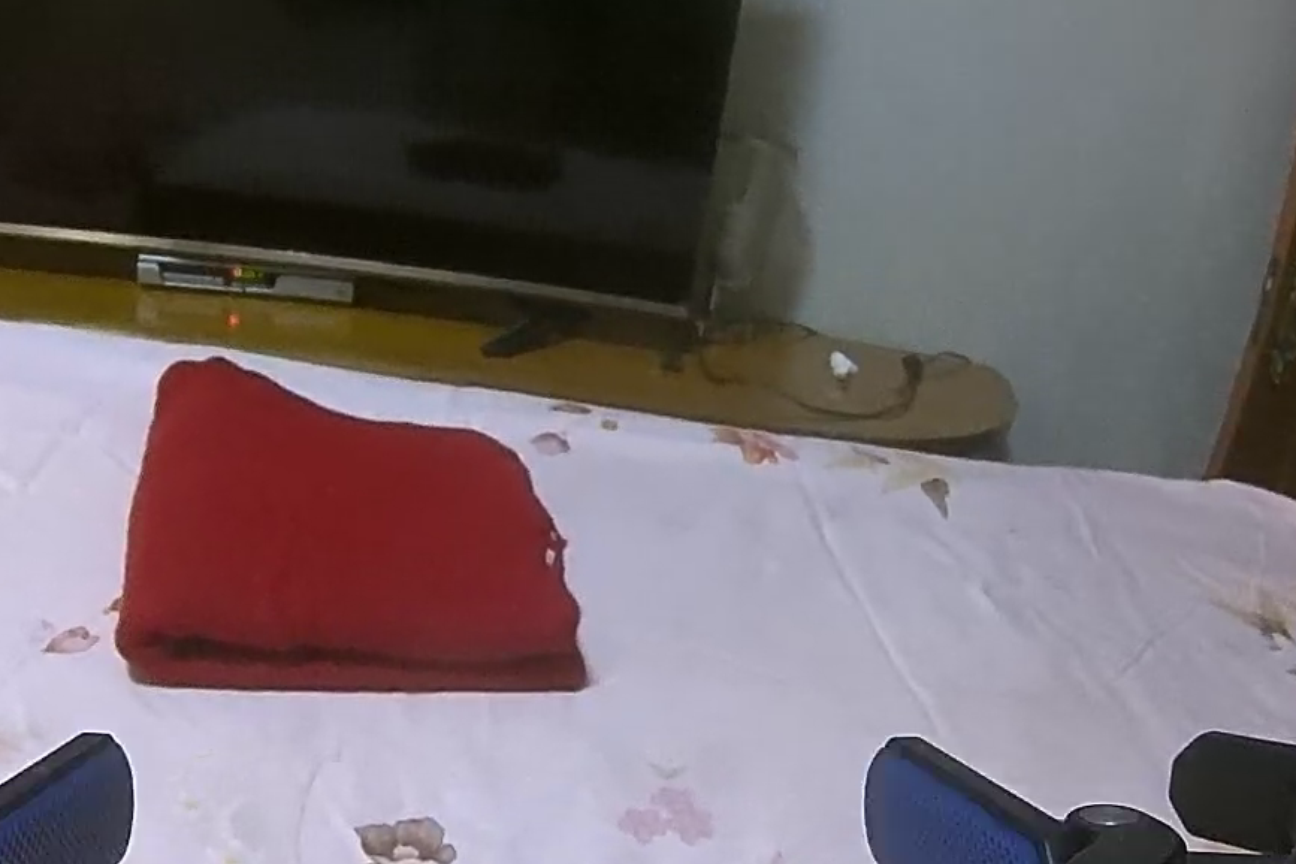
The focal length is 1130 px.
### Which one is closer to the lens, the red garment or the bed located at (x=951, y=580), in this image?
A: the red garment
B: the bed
A

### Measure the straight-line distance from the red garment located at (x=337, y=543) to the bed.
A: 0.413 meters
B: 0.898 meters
A

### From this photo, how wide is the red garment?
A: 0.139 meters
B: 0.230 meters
B

